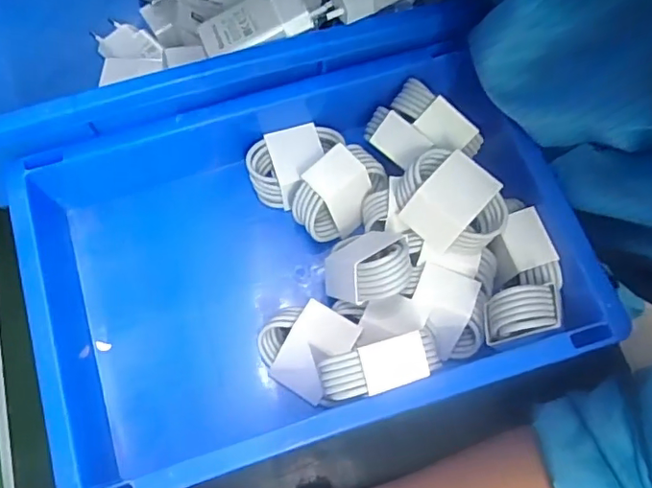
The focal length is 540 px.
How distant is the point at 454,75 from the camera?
14.27 inches

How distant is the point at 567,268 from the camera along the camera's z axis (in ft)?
1.063

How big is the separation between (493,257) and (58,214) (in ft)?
0.897

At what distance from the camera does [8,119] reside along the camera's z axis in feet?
0.948

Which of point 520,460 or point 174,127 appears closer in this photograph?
point 520,460

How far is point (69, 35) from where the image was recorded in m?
0.439

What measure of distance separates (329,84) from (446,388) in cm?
19.7

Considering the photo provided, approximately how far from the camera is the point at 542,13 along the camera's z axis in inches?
9.25

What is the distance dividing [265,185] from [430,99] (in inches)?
4.63

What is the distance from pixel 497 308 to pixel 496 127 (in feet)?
0.408

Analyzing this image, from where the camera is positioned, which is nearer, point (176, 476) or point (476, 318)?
point (176, 476)

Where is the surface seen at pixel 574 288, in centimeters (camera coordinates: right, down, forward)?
(14.3, 2.6, 31.9)

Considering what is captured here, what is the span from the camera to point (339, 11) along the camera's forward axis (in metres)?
0.318

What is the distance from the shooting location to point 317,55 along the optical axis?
0.324 meters

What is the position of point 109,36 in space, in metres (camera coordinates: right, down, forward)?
(-0.163, -0.157, 0.405)

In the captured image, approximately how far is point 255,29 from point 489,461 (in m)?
0.279

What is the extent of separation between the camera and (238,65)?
31.1 cm

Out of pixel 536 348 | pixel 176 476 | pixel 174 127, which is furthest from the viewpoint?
pixel 174 127

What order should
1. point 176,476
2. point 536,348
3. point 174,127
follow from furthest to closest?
point 174,127 > point 536,348 > point 176,476

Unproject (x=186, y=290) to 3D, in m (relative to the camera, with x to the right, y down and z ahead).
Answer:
(-0.093, 0.031, 0.354)

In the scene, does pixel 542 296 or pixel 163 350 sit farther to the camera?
pixel 163 350

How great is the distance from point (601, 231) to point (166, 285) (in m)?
0.272

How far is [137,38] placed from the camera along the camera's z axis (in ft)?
1.314
